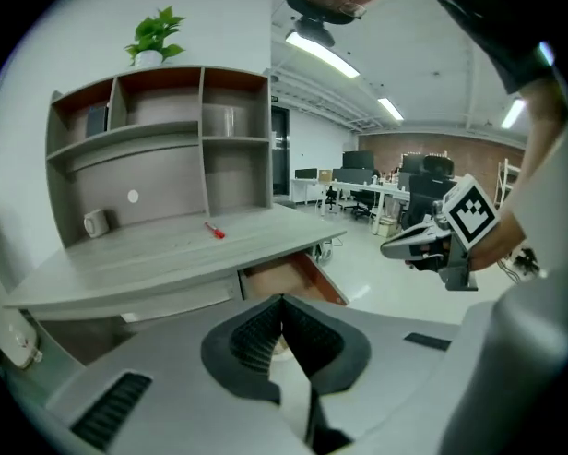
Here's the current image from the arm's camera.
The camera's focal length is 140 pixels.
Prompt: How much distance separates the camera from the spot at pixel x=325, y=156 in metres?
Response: It's roughly 3.98m from the lens.

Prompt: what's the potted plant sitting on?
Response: The potted plant is on top of the grey shelf unit.

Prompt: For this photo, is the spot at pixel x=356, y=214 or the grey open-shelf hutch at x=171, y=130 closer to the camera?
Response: The grey open-shelf hutch at x=171, y=130 is nearer.

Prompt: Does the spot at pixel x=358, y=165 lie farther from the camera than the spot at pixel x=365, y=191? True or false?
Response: False

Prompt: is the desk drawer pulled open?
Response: Yes, it's open.

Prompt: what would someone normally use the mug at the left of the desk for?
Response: It's normally used for drinking things like coffee or tea.

